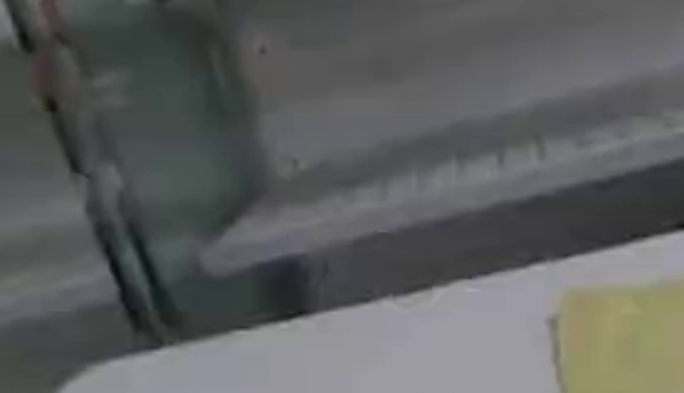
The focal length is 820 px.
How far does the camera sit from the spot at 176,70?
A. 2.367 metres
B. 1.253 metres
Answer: B. 1.253 metres
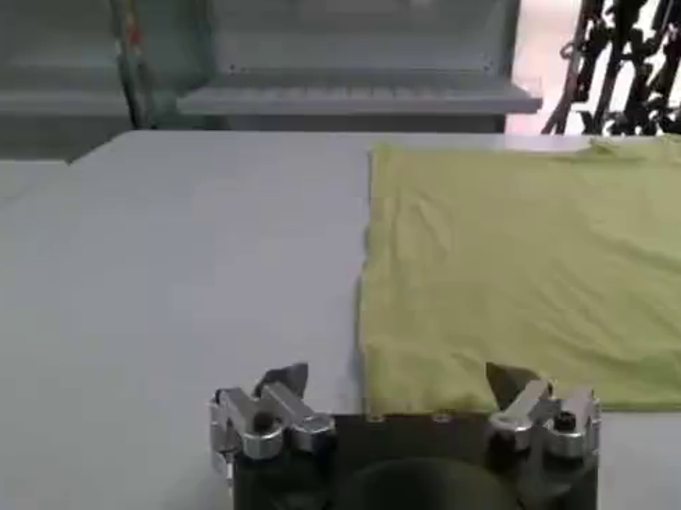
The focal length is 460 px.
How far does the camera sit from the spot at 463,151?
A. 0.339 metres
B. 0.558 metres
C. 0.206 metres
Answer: B. 0.558 metres
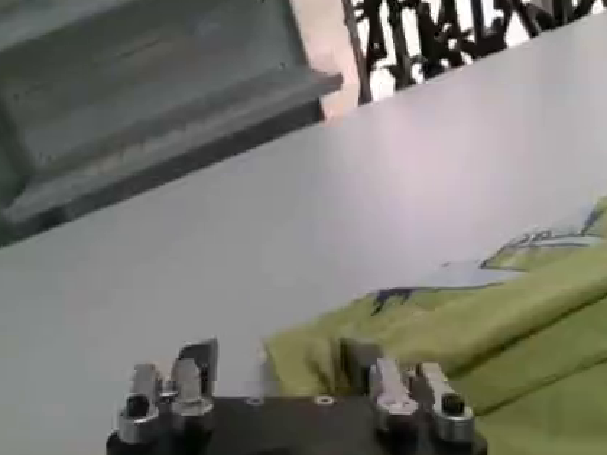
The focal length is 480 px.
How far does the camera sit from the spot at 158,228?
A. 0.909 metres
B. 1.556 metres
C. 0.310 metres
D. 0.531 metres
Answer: D. 0.531 metres
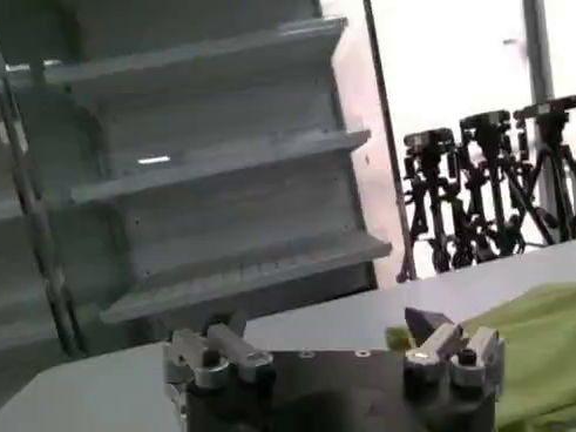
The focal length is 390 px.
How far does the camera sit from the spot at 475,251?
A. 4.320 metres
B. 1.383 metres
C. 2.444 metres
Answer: B. 1.383 metres
